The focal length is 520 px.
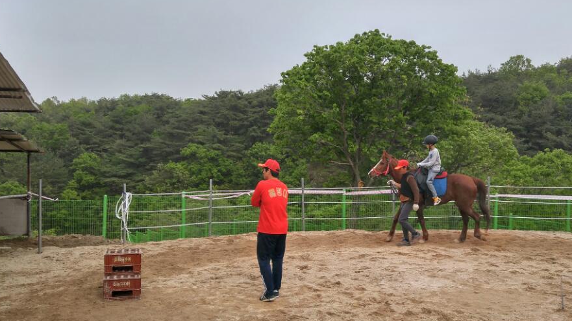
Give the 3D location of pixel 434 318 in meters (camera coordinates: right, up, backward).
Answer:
(1.61, -1.71, -5.47)

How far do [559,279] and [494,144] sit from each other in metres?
19.4

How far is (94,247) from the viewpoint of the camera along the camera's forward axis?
11.1 meters

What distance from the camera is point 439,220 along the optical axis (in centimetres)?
1587

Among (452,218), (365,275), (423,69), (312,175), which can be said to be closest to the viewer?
(365,275)

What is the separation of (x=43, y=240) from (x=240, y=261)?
5708mm

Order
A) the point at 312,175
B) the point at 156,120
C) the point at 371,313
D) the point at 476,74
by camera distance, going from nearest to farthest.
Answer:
the point at 371,313 → the point at 312,175 → the point at 156,120 → the point at 476,74

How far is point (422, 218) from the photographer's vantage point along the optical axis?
10265 millimetres

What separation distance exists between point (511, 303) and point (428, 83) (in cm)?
1631

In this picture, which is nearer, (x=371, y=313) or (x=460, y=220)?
(x=371, y=313)

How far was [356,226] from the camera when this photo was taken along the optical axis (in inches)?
604

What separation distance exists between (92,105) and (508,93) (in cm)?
4348

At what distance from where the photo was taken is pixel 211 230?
490 inches

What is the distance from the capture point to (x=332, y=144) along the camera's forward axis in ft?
70.3

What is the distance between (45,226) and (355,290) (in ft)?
43.2

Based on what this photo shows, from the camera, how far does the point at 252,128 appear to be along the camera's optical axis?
3987 centimetres

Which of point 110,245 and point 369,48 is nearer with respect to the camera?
point 110,245

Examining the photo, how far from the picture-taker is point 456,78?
70.4 ft

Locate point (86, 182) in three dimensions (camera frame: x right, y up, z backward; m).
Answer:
(-14.15, -1.60, -38.61)

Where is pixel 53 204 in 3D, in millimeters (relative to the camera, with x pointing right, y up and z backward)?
(-6599, -1270, -15506)

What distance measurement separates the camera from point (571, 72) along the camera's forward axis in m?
62.6

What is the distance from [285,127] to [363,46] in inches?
182

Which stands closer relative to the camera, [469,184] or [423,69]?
[469,184]
